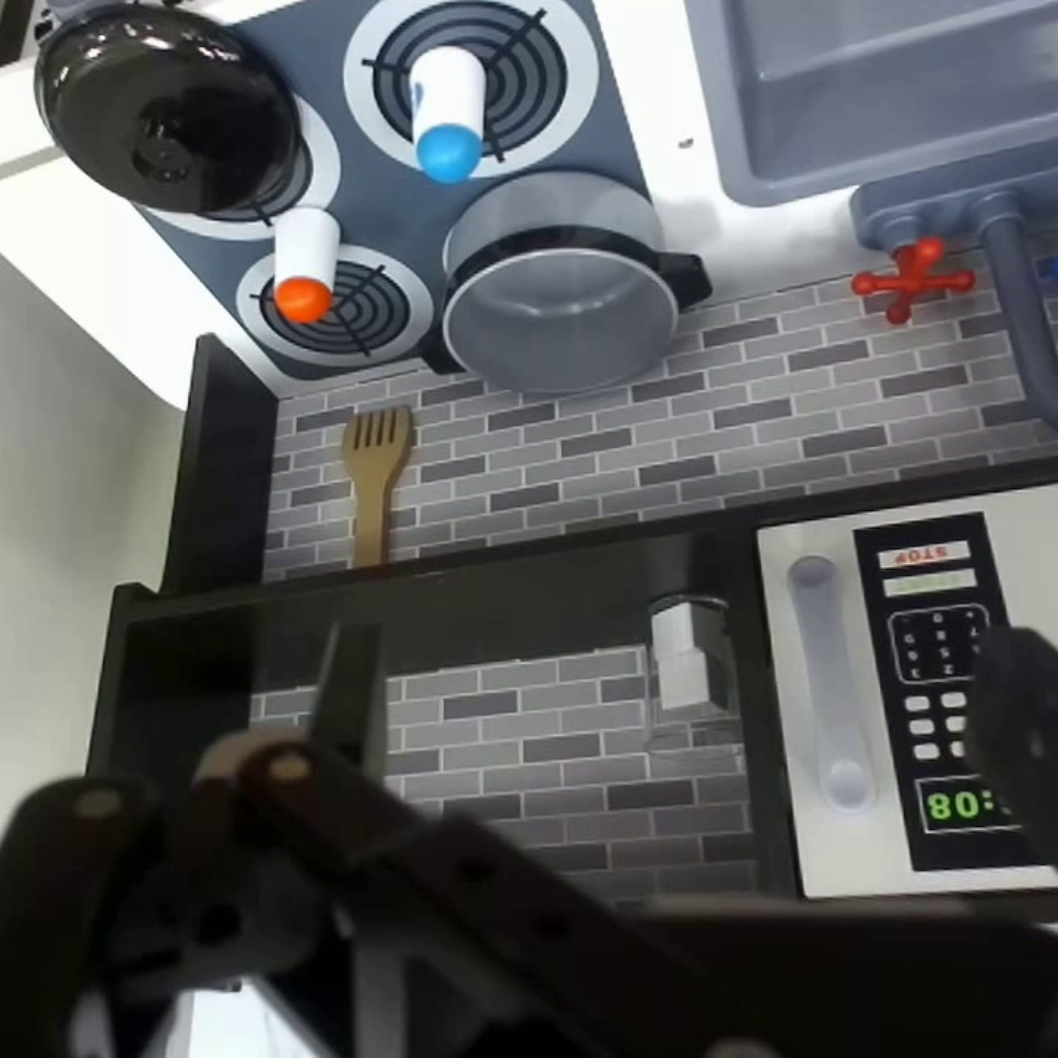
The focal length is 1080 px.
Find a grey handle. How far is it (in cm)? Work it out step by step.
Position in the image: (844, 769)
Edge pixels: (811, 556), (850, 812)
Apparent span = √((850 - 811)² + (812 - 556)²) = 259 px
Real span ≈ 9.5 cm
Depth = focal length × real span / apparent span = 1080 × 9.5 / 259 = 39.6 cm
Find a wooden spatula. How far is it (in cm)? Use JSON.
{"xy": [381, 428], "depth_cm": 70.1}
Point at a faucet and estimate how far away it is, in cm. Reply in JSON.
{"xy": [982, 196], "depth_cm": 53.9}
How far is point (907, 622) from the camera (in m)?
0.415
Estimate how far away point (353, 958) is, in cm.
9.8
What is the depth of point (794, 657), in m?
0.419
